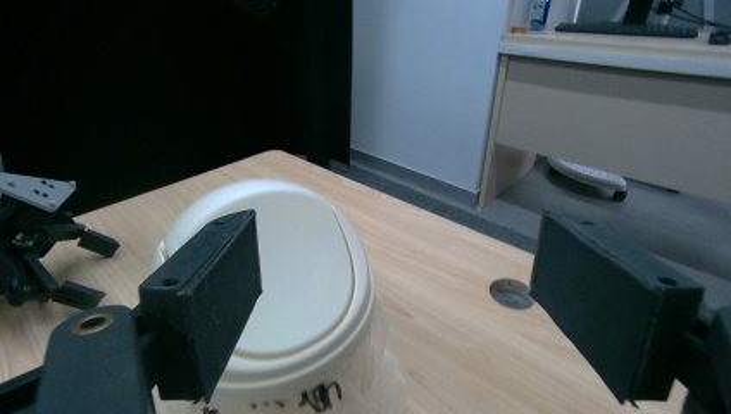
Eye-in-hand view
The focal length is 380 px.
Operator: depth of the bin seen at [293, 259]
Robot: 0.206 m.
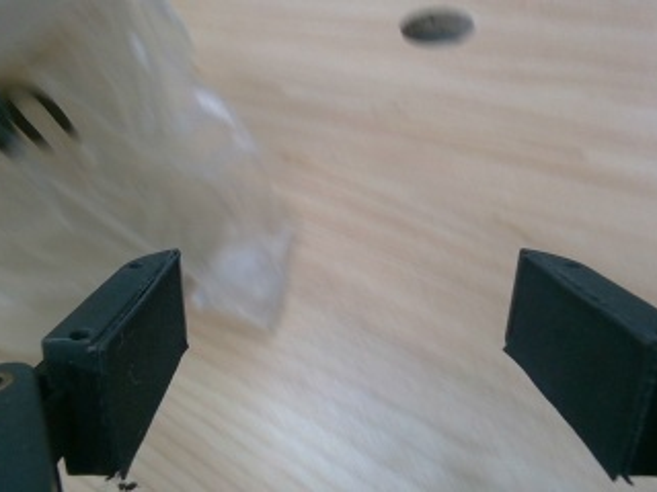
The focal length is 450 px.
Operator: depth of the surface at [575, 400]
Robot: 0.081 m.
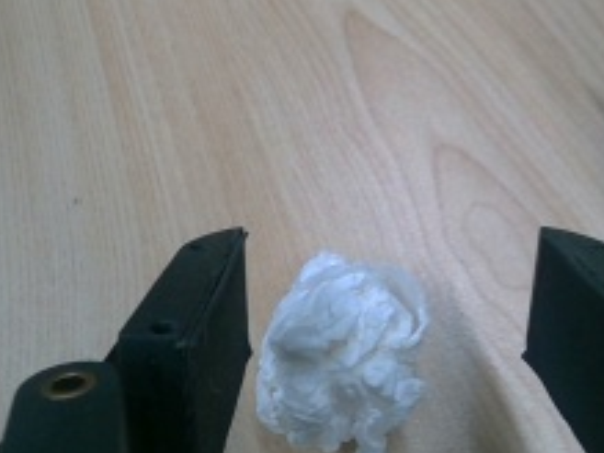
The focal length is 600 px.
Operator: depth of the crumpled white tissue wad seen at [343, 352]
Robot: 0.121 m.
